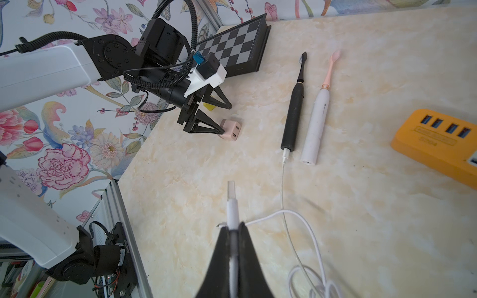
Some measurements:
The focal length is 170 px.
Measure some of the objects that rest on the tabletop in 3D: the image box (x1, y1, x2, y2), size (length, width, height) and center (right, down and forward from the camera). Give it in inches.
black electric toothbrush: [281, 52, 307, 152], [8.4, 0.8, 0.9], [4.8, -3.8, 13.3] in

